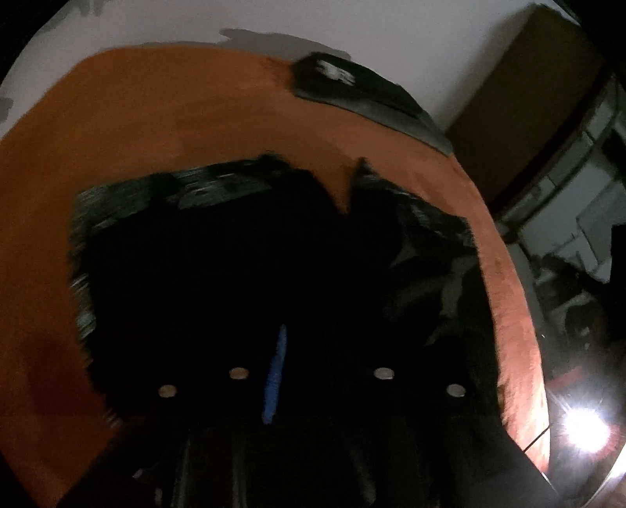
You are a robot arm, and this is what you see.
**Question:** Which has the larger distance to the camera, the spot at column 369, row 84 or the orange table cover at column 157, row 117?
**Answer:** the spot at column 369, row 84

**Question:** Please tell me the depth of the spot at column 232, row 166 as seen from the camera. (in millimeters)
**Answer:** 275 millimetres

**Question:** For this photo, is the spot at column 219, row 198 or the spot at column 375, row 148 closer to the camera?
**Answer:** the spot at column 219, row 198

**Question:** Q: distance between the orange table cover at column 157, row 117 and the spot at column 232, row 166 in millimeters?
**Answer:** 193 millimetres

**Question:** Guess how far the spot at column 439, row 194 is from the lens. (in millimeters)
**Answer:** 472 millimetres

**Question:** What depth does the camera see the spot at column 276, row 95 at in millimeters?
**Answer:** 438 millimetres

